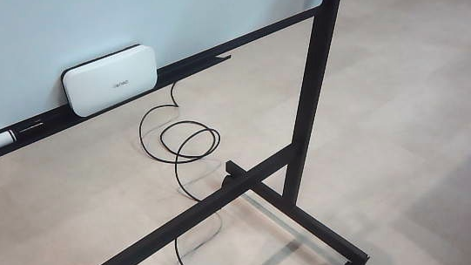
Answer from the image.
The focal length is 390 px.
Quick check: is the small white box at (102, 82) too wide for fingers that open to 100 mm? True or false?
false
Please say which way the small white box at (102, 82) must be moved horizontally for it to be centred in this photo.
right
